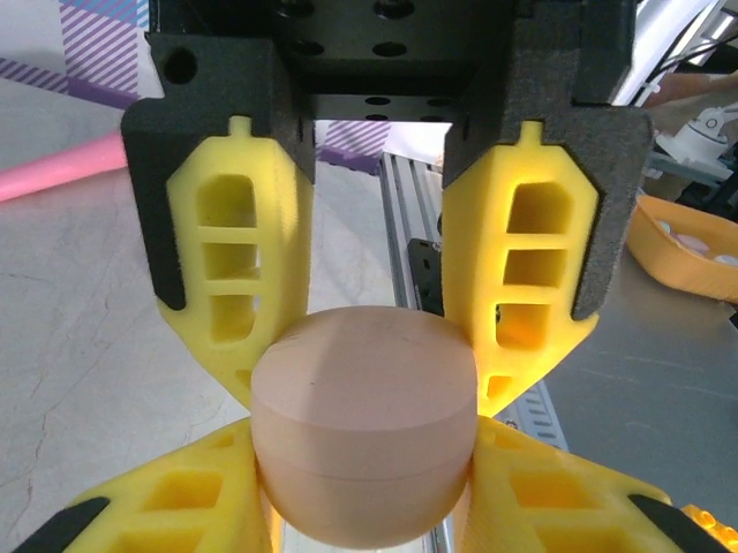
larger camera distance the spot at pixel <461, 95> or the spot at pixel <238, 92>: the spot at pixel <461, 95>
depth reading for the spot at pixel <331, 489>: 6.4 centimetres
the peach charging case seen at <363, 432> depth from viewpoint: 6.4 centimetres
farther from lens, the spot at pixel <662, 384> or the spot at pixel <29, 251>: the spot at pixel <662, 384>
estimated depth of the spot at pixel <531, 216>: 8.8 centimetres
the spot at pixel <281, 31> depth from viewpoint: 8.0 centimetres
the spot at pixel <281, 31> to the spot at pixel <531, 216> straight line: 5.7 centimetres
